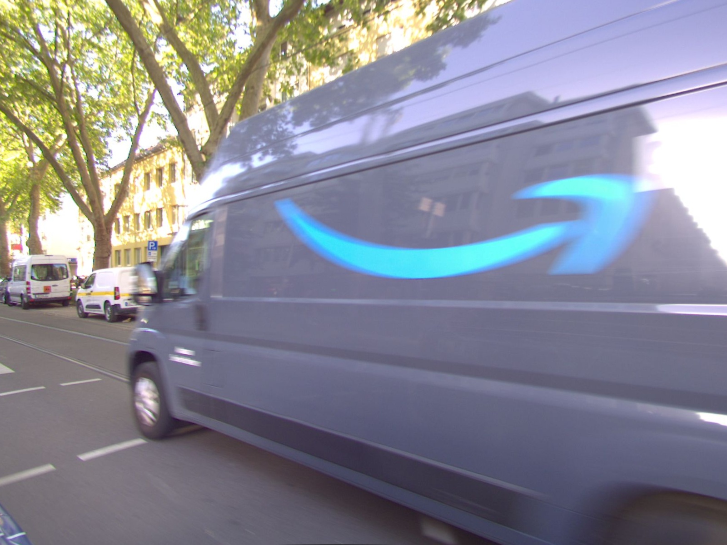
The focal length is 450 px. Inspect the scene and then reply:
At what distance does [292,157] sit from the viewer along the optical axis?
111 inches

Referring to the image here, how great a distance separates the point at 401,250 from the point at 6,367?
8236 mm

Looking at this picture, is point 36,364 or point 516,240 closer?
point 516,240

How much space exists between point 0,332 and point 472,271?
15.1 meters

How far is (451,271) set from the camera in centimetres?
199

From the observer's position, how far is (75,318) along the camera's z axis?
689 inches

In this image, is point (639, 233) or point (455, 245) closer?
point (639, 233)

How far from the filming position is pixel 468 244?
1.93m

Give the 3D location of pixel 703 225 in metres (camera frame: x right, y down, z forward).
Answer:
(1.00, -0.14, 1.40)

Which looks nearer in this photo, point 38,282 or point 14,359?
point 14,359

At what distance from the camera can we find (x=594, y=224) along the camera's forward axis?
5.21 ft

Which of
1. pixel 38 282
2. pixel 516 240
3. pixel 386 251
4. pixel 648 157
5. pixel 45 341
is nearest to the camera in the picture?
pixel 648 157

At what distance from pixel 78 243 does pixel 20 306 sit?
40.7 m

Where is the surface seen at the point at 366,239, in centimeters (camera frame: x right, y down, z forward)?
(1, -16, 229)

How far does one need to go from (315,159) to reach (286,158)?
0.27 m

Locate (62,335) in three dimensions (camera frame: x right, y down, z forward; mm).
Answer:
(-7998, 1635, 11604)

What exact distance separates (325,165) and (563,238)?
1.39 m

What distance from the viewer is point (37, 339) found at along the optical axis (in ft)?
35.5

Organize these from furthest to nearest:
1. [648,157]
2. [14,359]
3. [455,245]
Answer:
[14,359], [455,245], [648,157]

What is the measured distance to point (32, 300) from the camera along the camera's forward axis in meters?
20.7

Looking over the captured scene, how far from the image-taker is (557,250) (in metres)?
1.65

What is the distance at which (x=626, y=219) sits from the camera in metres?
1.51

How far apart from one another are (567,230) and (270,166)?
77.4 inches
